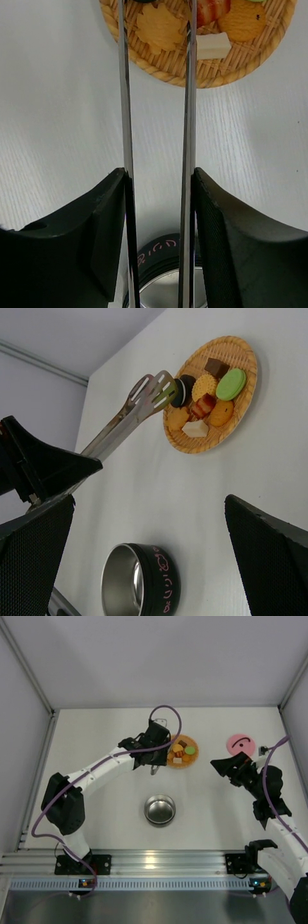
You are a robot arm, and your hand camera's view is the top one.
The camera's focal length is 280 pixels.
Input: Do we move right or left to line up with the woven plate @ (223,76)?
Output: right
Input: How far laterally do the gripper fingers have to travel to be aligned with the food @ (209,5), in cm? Number only. Use signs: + is right.
Output: 4.3
Input: Along the approach axis only, how far from the fingertips to the woven plate @ (223,76), in cm? Number only.
Output: 12.8
Input: fingertips to the food @ (209,5), forward component along the gripper's axis only, in cm? Number only.
Output: 15.6
